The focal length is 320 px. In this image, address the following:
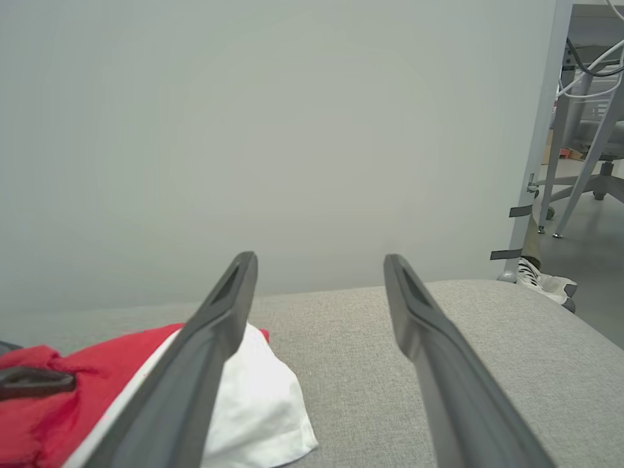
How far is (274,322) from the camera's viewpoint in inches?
14.68

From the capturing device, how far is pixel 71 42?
1.544ft

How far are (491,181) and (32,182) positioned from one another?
0.846 m

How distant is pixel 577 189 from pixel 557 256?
0.298m

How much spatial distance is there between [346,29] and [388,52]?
0.238 feet

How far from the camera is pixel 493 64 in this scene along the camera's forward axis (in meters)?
0.496

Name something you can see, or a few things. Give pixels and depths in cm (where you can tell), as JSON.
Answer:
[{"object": "desk leg", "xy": [556, 149]}, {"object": "garment", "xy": [258, 389], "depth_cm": 22.6}]

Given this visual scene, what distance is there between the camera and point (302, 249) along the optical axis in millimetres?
632

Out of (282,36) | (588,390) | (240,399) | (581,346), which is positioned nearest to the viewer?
(240,399)

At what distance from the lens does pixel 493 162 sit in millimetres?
576

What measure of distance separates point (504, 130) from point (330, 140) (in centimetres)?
30.4

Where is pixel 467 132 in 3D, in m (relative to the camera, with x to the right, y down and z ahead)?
(0.268, -0.175, 0.550)

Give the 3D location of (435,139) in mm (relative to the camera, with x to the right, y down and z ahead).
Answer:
(214, -164, 553)

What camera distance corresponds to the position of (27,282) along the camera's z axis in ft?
2.113

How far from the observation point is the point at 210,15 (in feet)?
1.511

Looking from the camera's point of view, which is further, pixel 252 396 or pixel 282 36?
pixel 282 36

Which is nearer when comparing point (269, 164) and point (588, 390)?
point (588, 390)

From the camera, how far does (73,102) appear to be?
0.508m
